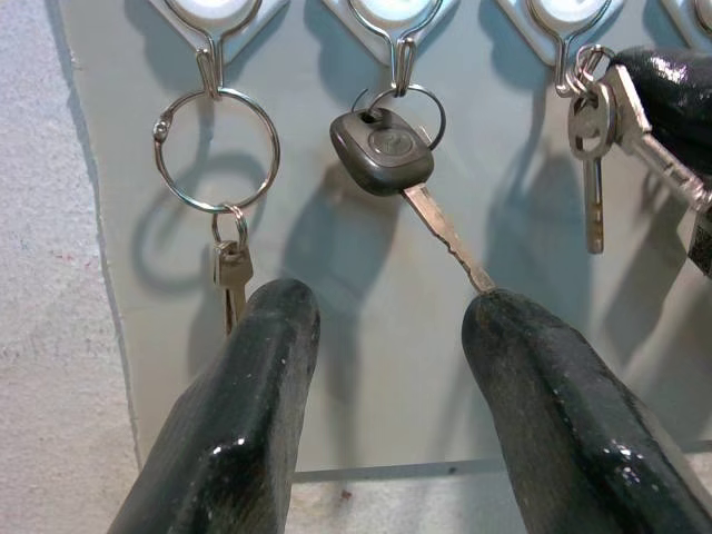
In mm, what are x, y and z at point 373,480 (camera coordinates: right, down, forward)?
(6, 101, 211)

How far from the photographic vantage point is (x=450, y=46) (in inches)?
6.11

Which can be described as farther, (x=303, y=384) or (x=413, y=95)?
(x=413, y=95)

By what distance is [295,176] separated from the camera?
163 millimetres

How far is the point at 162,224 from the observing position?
16.6 centimetres

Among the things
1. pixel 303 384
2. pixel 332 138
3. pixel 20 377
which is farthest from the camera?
pixel 20 377

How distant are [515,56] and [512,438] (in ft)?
0.44

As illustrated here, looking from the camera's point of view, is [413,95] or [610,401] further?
[413,95]

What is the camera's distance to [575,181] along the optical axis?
0.17 metres

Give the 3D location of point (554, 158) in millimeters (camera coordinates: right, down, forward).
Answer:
(74, -41, 169)

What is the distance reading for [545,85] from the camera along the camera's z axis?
0.16m

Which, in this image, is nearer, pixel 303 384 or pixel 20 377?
pixel 303 384

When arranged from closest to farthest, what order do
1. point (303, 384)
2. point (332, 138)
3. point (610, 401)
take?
point (610, 401)
point (303, 384)
point (332, 138)

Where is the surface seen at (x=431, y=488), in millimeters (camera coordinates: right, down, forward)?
(35, 108, 216)

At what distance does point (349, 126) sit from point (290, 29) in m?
0.04

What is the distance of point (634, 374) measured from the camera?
0.655 feet

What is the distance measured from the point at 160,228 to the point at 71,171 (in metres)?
0.04

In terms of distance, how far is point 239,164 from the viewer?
0.526ft

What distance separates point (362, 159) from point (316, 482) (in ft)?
0.50

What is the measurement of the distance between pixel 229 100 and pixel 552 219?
129 millimetres

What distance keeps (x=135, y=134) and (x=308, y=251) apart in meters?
0.07

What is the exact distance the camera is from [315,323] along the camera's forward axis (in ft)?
0.33

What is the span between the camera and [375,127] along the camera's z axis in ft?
0.48
